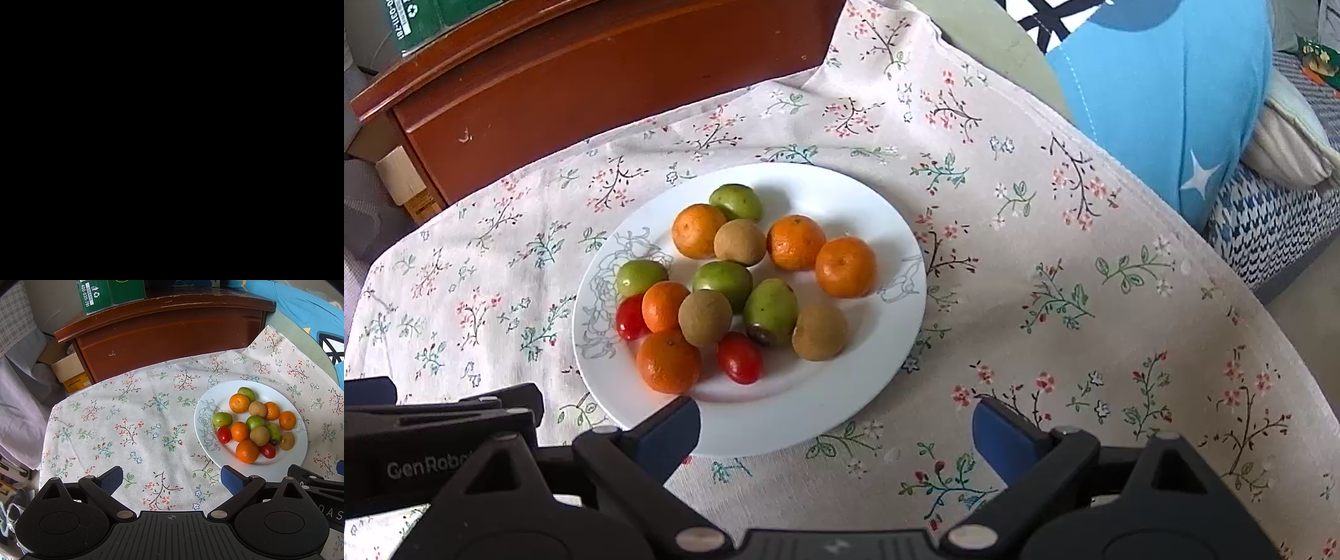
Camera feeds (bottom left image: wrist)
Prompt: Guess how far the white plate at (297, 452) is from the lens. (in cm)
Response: 19.8

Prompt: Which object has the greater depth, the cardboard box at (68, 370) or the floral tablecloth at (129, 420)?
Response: cardboard box

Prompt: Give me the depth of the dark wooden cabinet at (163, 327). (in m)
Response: 0.277

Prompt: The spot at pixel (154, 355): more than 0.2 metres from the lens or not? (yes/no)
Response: Yes.

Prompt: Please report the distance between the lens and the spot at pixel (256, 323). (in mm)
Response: 301

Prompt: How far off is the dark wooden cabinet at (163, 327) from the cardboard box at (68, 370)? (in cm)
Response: 32.0

